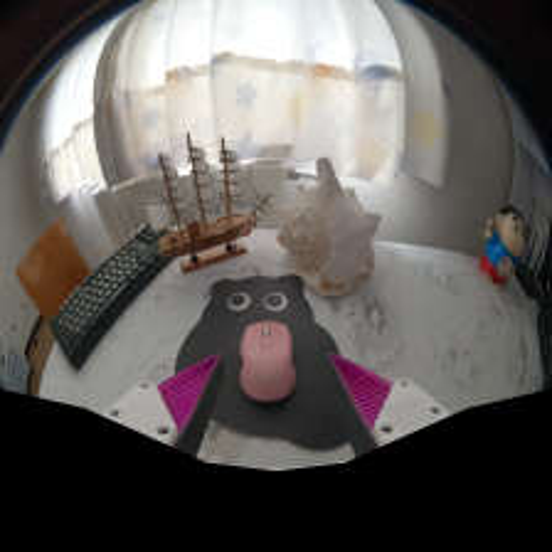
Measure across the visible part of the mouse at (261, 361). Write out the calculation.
Real span ≈ 5.5 cm
Endpoints: (242, 361), (292, 361)
Span in the image = 292 − 242 = 50 px
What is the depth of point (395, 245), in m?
0.45
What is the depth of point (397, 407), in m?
0.07
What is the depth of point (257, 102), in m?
0.45
